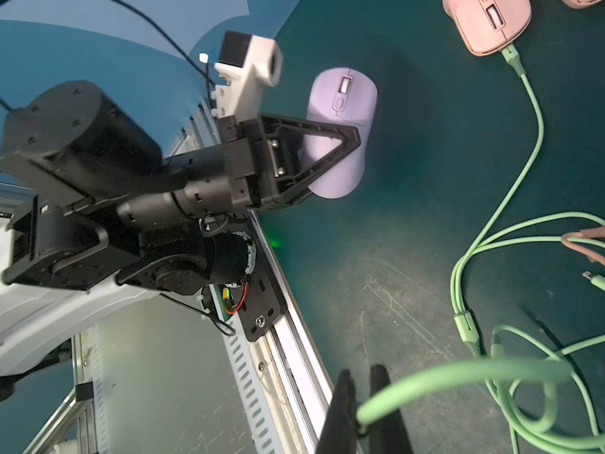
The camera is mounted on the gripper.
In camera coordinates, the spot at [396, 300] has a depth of 30.3 cm.
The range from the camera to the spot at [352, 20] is 40.3 cm.
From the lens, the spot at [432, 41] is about 31.9 cm away.
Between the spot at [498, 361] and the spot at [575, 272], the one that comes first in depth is the spot at [498, 361].
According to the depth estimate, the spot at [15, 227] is 28.1 cm from the camera.
